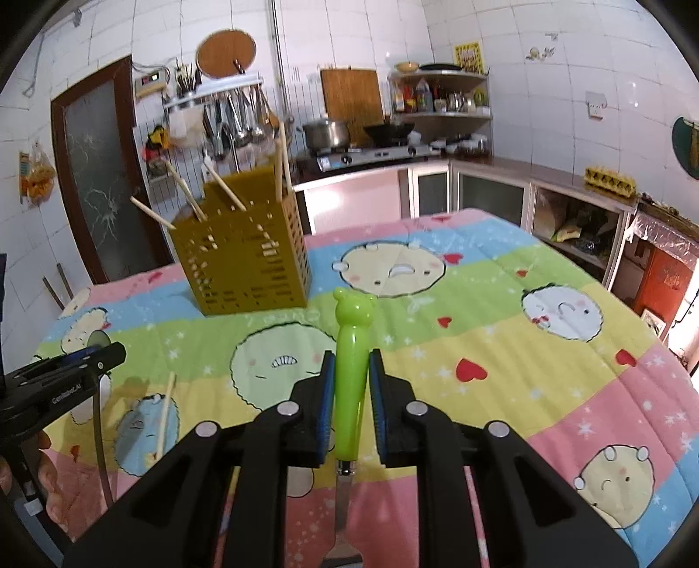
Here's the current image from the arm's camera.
Prompt: What's the depth of the spot at pixel (211, 75) in this frame? No need to be exact.
Response: 1053 millimeters

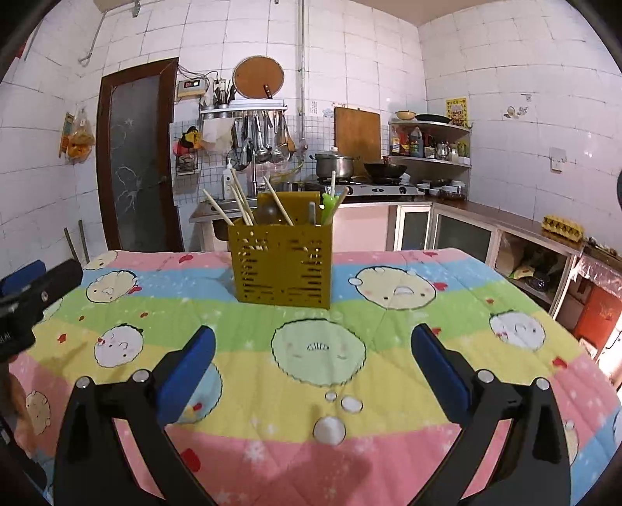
Prompt: What's the depth of the spot at pixel (167, 187) in this frame? No need to be exact.
Response: 1418 millimeters

